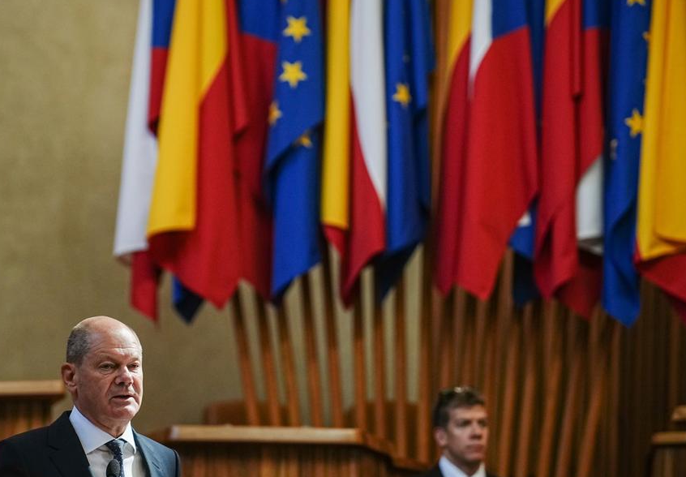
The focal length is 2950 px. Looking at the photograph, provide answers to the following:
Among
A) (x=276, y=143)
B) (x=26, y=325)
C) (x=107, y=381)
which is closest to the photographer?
(x=107, y=381)

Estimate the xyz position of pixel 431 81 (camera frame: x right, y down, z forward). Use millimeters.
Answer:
(412, -728, 13707)

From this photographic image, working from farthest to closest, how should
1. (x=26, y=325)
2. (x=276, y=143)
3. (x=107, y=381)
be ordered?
(x=26, y=325)
(x=276, y=143)
(x=107, y=381)

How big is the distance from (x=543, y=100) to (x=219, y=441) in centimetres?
286

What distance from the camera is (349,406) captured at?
1531 centimetres

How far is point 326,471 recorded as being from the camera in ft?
35.3

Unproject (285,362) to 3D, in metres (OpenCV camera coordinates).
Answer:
(-0.25, 0.54, 12.93)

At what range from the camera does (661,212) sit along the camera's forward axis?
40.6 feet

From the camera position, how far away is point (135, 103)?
513 inches

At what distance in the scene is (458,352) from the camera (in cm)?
1299

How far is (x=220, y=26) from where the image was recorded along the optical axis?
12723 mm

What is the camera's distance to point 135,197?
12.9m

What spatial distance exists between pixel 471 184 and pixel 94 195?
128 inches

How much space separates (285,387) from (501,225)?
3.81ft

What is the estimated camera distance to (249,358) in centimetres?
1310

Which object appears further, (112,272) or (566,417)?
(112,272)

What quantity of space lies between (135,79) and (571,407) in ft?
7.90

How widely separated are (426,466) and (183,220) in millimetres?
1477

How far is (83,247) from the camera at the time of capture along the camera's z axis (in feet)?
50.0

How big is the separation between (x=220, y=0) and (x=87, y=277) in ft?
9.14

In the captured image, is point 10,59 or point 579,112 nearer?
point 579,112

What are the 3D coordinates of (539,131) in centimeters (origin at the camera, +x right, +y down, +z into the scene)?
(87, -47, 1301)

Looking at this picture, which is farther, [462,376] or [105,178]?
[105,178]
